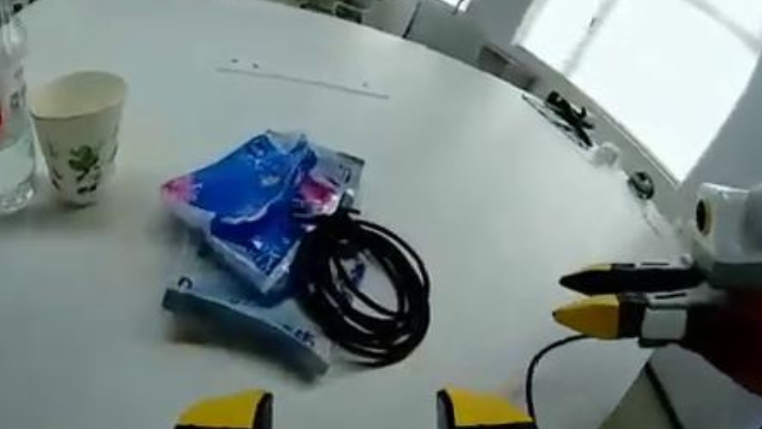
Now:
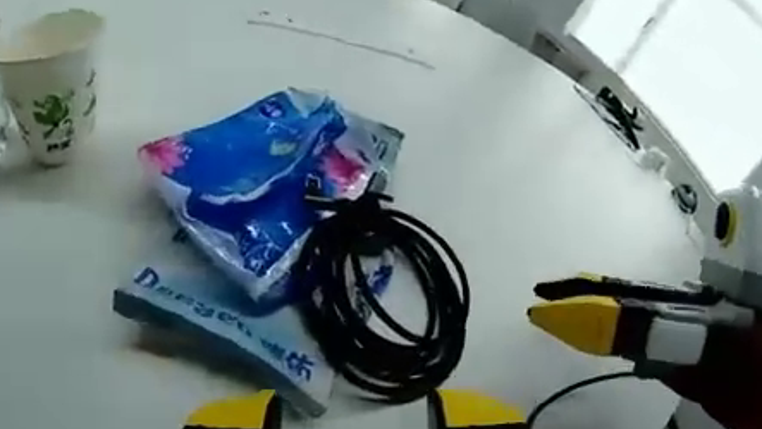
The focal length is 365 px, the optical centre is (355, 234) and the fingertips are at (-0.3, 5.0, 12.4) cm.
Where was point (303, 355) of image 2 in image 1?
[307, 331]
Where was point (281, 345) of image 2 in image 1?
[289, 325]
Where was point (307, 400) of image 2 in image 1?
[315, 359]
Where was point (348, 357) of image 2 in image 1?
[341, 331]
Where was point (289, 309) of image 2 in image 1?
[291, 299]
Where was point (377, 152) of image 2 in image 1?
[343, 177]
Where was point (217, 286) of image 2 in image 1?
[235, 286]
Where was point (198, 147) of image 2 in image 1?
[206, 183]
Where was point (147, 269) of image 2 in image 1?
[182, 278]
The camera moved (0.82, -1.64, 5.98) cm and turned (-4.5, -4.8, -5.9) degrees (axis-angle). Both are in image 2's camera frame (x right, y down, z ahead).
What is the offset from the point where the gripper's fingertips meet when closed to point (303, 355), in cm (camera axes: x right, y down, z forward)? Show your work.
Same point in image 1: (307, 331)
Lens distortion: small
Without the rotation = (307, 331) rotated by (4.5, 4.8, 5.9) degrees = (330, 297)
Disparity in y = 297 − 355 = -58 px
Pixels from centre = 297 − 234 = 63 px
Depth = (focal length × move down − pixels from centre × move ahead) ÷ disparity = (365 × (-1.64) − 63 × 5.98) ÷ (-58) = (-598.6 − 376.74) ÷ (-58) = -975.34 ÷ (-58) = 16.8 cm
Right of the camera ≈ -2.5 cm
Down from the camera ≈ 5.8 cm
From the fingertips = (right, down, depth) − fingertips = (-2.5, 5.8, 16.8) − (-0.3, 5.0, 12.4) = (-2.2, 0.8, 4.4) cm
Would the fingertips close on that exact spot? no
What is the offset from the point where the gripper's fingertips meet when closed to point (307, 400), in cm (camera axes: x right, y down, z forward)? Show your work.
Same point in image 1: (315, 359)
Lens distortion: too large to triangulate
Depth by eye ≈ 14.4 cm
Right of the camera ≈ -2.1 cm
Down from the camera ≈ 7.1 cm
From the fingertips = (right, down, depth) − fingertips = (-2.1, 7.1, 14.4) − (-0.3, 5.0, 12.4) = (-1.8, 2.1, 2.0) cm
Would the fingertips close on that exact spot? no
